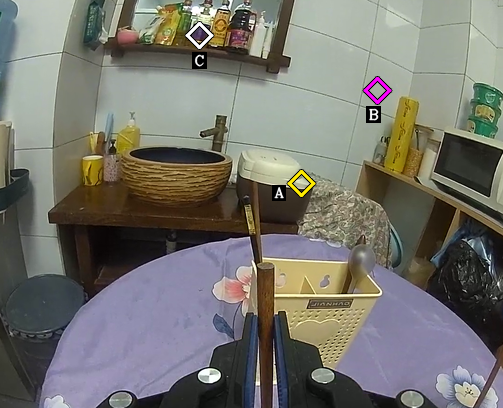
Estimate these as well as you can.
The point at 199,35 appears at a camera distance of 98 centimetres.
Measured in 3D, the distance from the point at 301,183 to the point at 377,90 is 84 centimetres.
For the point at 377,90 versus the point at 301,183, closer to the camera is the point at 301,183.
